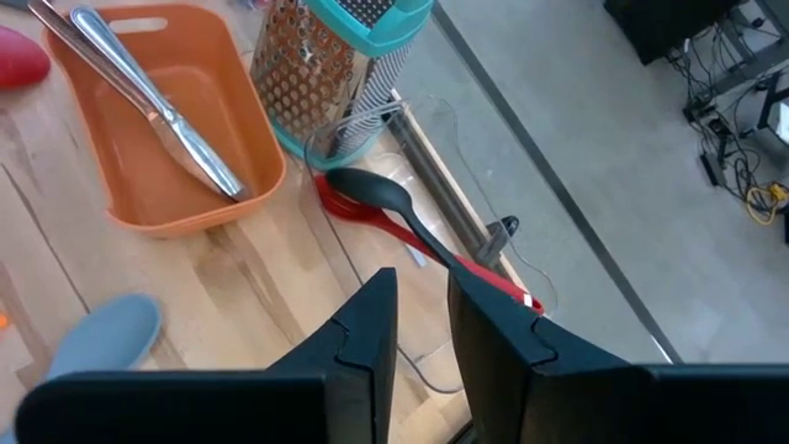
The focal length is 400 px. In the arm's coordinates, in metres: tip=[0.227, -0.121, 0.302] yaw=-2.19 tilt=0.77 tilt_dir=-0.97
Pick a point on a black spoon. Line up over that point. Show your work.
Black spoon: pixel (377, 196)
Going straight down, the gripper lands at: (302, 345)
Gap right in the image ~ 0.056 m
Gap up in the image ~ 0.139 m
Image right, in the arm's axes = (cos(yaw), sin(yaw)) = (cos(-2.19), sin(-2.19)) = (-0.580, -0.814)
Image up, in the arm's axes = (-sin(yaw), cos(yaw)) = (0.814, -0.580)
Move = gap right * image right + gap up * image up = 0.056 * (-0.580, -0.814) + 0.139 * (0.814, -0.580) = (0.081, -0.126) m
New position = tip + move = (0.227, -0.121) + (0.081, -0.126) = (0.308, -0.247) m
Distance to move = sqrt(0.081**2 + (-0.126)**2) = 0.150 m
Lined up before the move (within 0.02 m)? 0.150 >= 0.02, so no
